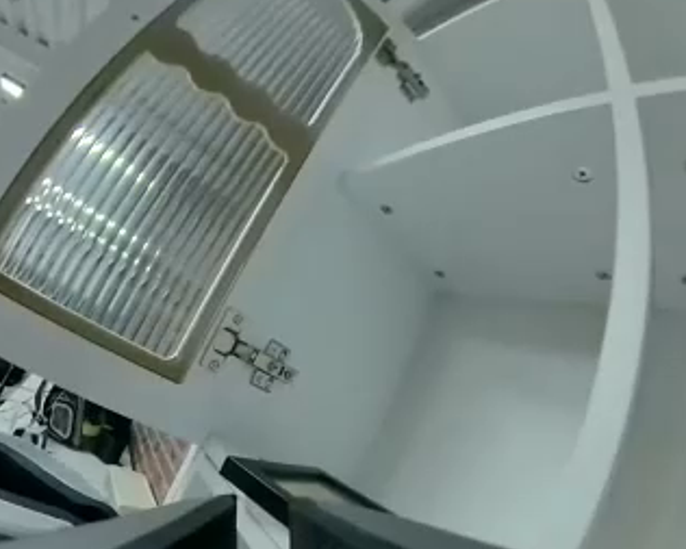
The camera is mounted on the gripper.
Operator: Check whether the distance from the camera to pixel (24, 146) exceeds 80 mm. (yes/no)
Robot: Yes
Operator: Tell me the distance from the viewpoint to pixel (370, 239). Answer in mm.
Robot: It's about 413 mm away.
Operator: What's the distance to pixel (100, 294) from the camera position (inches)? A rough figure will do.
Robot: It's 9 in away.
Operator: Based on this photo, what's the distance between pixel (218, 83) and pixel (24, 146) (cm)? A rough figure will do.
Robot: Approximately 19 cm.
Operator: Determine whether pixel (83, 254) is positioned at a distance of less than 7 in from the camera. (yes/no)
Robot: No
